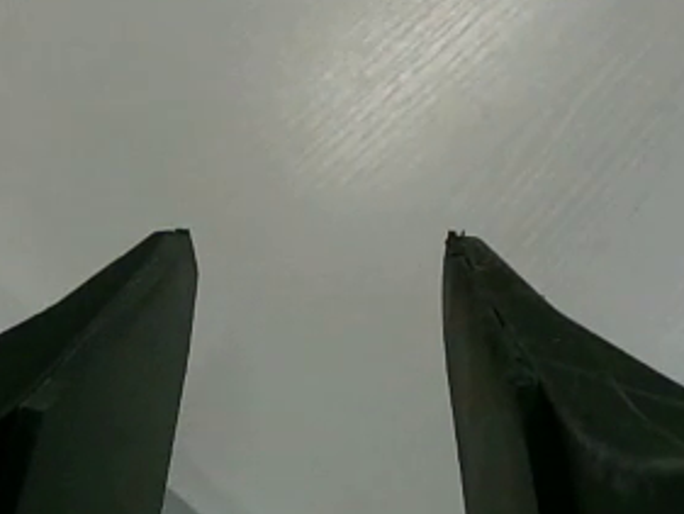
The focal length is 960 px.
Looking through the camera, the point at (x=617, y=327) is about 0.372 metres away.
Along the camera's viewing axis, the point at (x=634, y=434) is 0.073 metres out.
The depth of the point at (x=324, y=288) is 0.357 metres.
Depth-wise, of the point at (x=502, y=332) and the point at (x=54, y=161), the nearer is the point at (x=502, y=332).
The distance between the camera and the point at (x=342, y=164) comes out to 0.358 metres.
